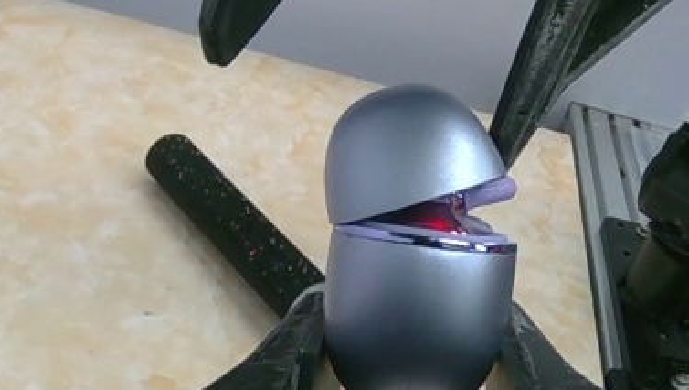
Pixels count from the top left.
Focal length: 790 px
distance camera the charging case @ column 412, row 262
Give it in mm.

104mm

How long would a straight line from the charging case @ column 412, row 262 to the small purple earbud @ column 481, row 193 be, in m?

0.019m

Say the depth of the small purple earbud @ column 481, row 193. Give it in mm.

115mm

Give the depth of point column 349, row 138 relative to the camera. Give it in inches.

4.7in

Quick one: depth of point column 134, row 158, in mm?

628mm

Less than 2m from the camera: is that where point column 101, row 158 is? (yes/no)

yes

